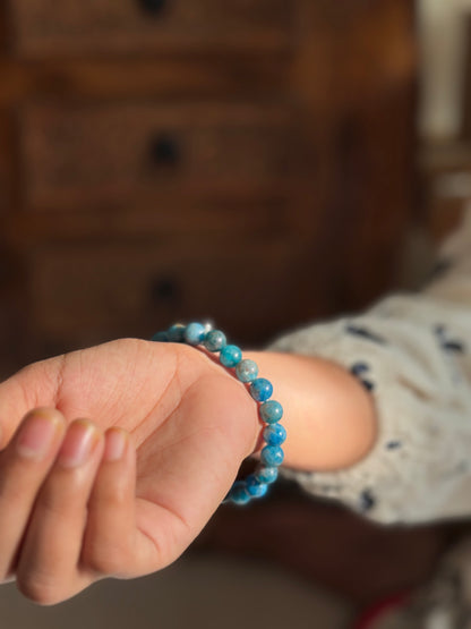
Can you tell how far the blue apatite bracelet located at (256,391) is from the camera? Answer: It's about 16 inches away.
